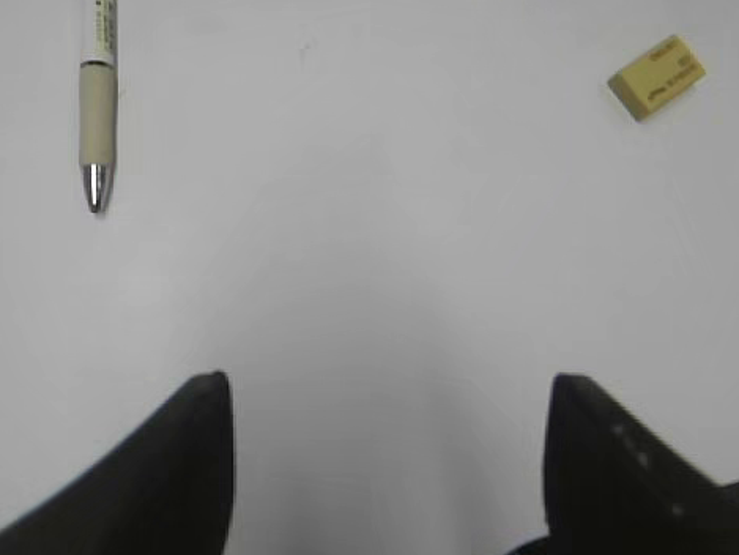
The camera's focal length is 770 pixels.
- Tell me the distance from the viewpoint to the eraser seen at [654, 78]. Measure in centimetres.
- 30.8 cm
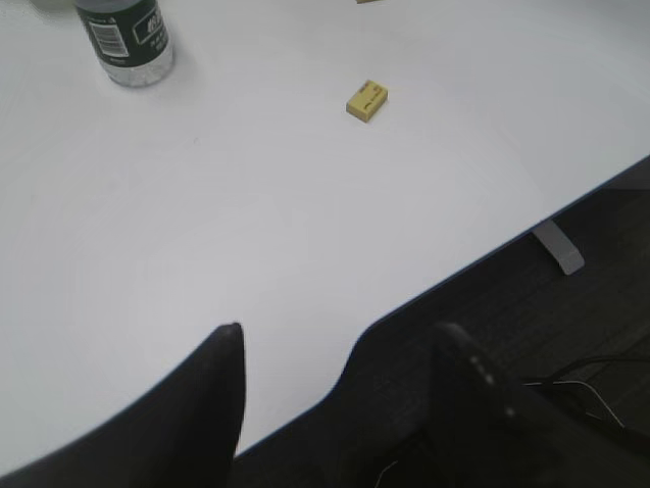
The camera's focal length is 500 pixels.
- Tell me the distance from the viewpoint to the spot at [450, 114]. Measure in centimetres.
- 40.8 cm
